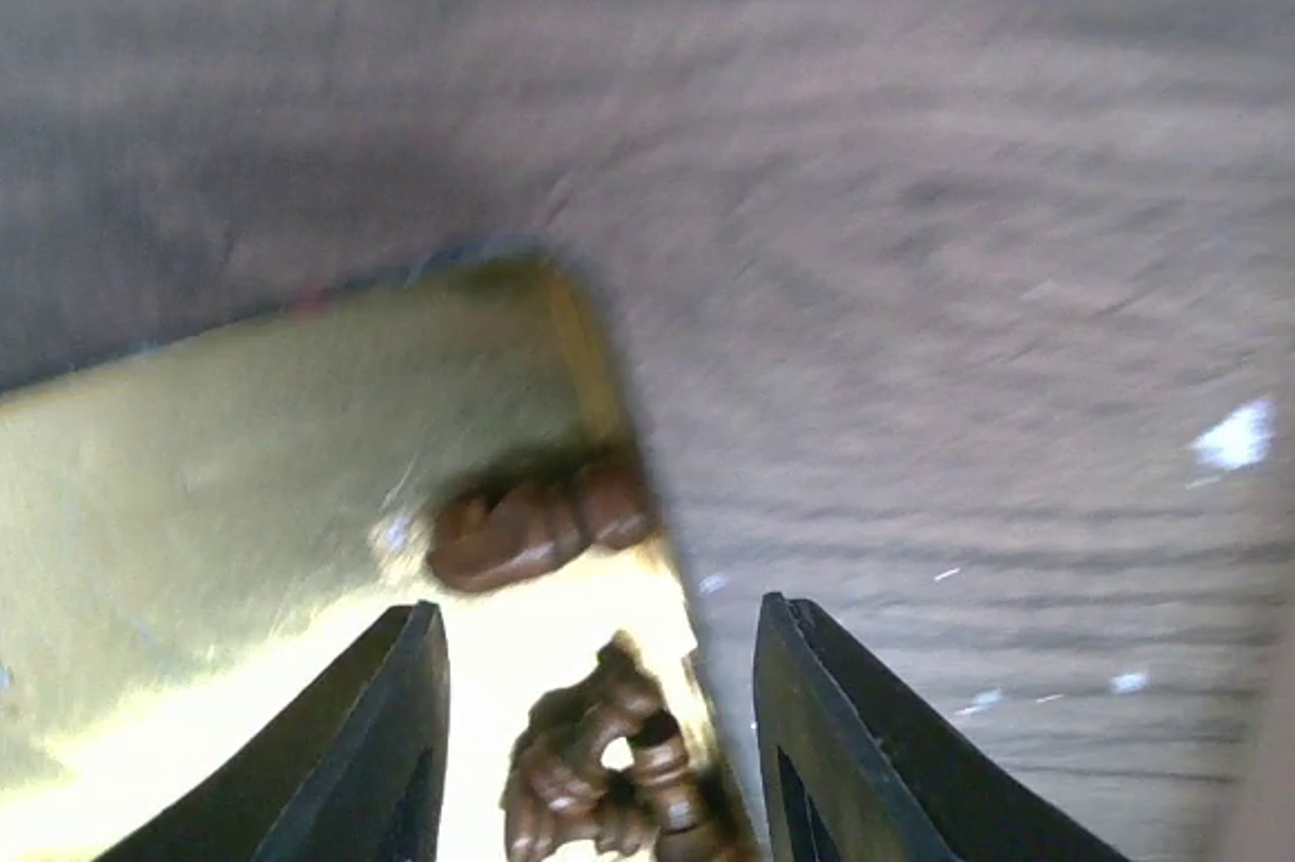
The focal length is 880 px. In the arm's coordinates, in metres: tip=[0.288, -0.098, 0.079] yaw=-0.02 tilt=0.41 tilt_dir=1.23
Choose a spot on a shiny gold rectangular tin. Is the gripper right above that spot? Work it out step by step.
Shiny gold rectangular tin: at (212, 531)
Where the gripper would land: (558, 514)
Gap right in the picture ~ -0.063 m
Gap up in the picture ~ -0.004 m
Picture right, in the arm's axes = (cos(yaw), sin(yaw)) = (cos(-0.02), sin(-0.02)) = (1.000, -0.020)
Picture up, in the arm's axes = (-sin(yaw), cos(yaw)) = (0.020, 1.000)
Move = gap right * picture right + gap up * picture up = -0.063 * (1.000, -0.020) + (-0.004) * (0.020, 1.000) = (-0.063, -0.003) m
Target = tip + move = (0.288, -0.098) + (-0.063, -0.003) = (0.225, -0.101) m
Length of the move = sqrt((-0.063)**2 + (-0.003)**2) = 0.063 m
Lined up (within 0.02 m)? 0.063 >= 0.02, so no
